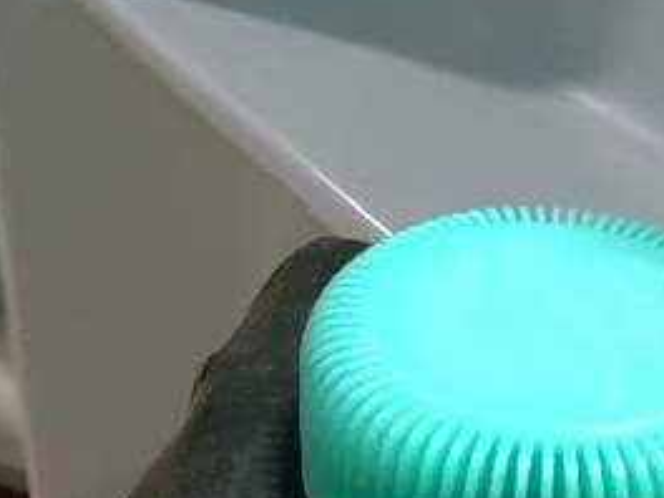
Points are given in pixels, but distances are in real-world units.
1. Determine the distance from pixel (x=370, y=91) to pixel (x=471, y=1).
about 1.2 in
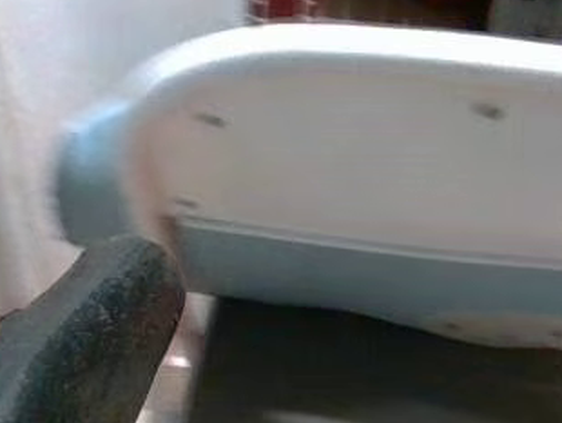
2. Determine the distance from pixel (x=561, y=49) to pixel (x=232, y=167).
about 7.8 in
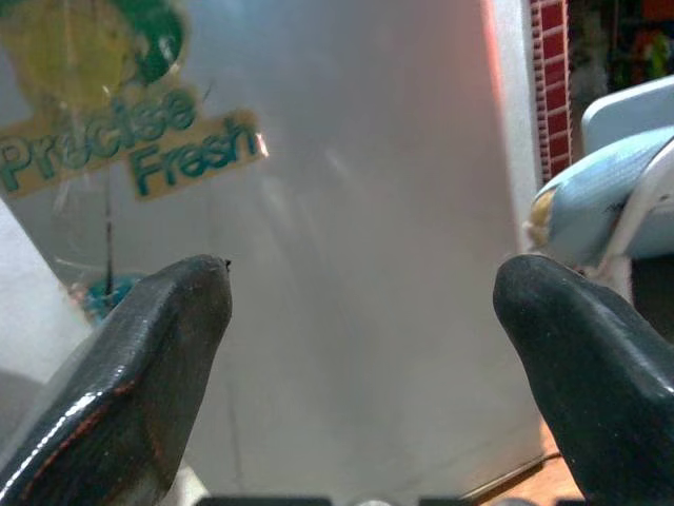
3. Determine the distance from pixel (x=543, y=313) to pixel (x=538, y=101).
about 36.3 in
